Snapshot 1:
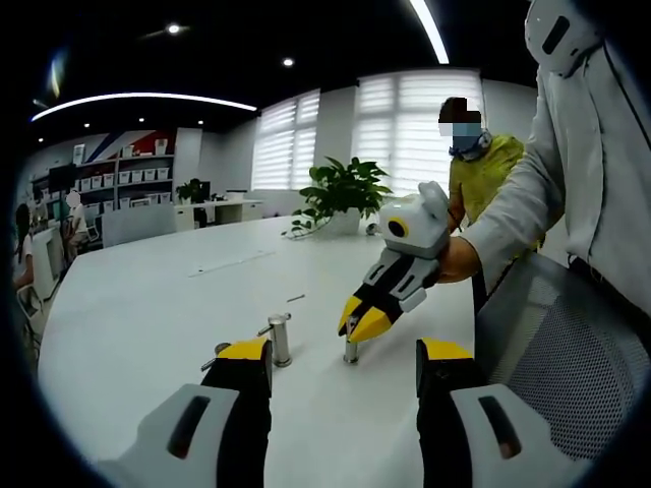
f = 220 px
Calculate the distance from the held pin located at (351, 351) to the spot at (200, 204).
approx. 315 cm
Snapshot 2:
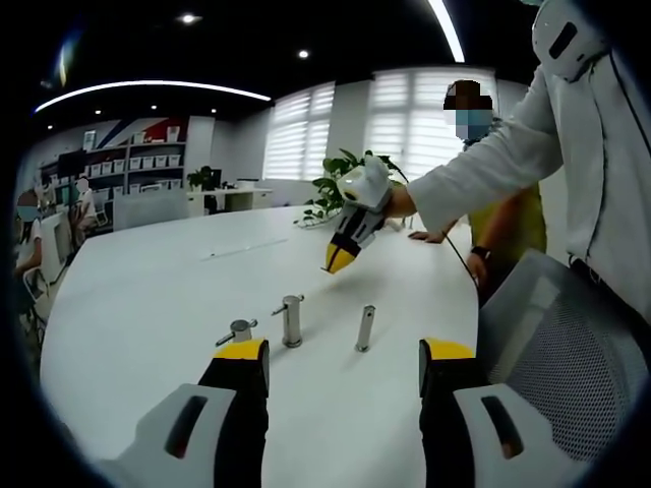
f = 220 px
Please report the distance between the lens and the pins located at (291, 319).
approx. 23 cm
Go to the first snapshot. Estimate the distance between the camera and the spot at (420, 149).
approx. 218 cm
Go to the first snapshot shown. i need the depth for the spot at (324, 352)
approx. 25 cm
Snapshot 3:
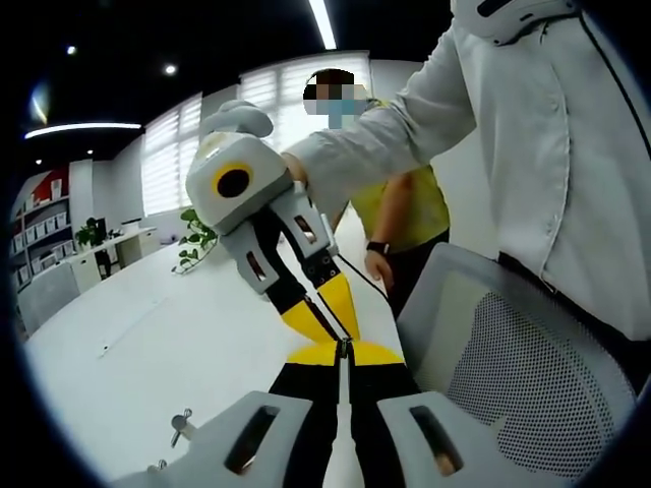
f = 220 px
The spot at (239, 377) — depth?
approx. 24 cm
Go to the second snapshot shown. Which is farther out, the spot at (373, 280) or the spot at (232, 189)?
the spot at (232, 189)
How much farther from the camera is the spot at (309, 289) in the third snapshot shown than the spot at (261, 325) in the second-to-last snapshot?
23 cm
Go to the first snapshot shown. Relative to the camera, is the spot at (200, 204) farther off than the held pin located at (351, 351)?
yes
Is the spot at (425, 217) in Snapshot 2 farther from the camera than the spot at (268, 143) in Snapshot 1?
no
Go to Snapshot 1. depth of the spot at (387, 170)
approx. 245 cm
